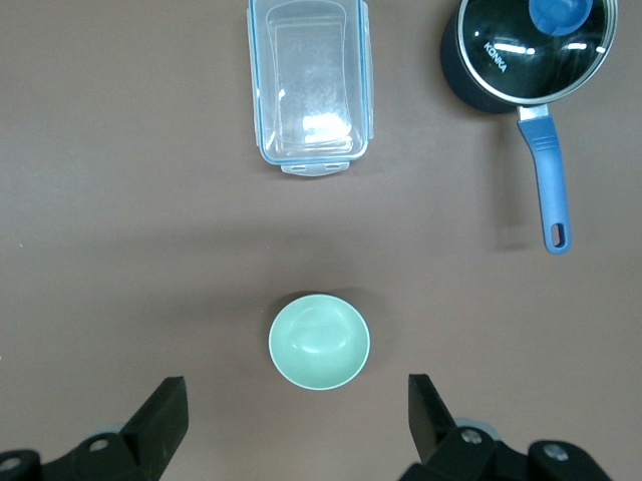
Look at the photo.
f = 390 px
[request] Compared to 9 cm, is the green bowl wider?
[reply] Yes
